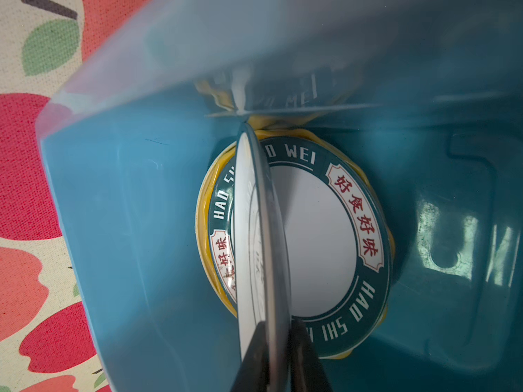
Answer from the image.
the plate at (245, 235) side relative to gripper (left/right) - Left.
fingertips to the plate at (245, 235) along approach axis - 68 mm.
